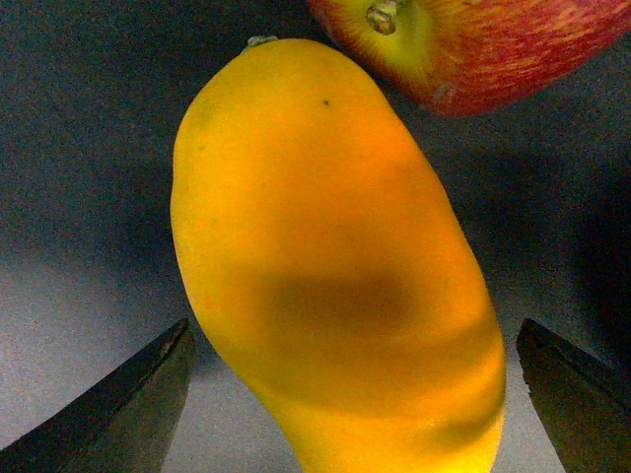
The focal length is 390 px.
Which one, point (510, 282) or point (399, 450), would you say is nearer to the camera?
point (399, 450)

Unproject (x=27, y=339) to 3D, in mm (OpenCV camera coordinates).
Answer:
(-91, 31, 122)

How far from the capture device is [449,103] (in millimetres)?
85

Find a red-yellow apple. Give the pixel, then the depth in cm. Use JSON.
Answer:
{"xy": [483, 50], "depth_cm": 6.8}

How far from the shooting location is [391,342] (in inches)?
2.82

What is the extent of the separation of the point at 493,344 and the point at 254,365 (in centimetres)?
4.8

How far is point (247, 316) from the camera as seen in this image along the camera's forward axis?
73 mm

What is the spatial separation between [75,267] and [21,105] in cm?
5.1

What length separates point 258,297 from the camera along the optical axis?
0.072m

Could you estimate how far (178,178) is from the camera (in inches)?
3.20

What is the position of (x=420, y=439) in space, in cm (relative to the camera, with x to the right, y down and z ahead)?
(2.0, 3.7, 7.3)

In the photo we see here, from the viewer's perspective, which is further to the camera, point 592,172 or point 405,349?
point 592,172

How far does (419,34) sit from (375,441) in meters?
0.078

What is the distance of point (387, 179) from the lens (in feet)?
0.243

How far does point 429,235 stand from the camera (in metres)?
0.075

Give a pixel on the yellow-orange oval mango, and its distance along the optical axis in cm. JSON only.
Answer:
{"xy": [335, 247], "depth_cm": 7.2}

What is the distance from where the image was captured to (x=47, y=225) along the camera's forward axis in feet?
0.392
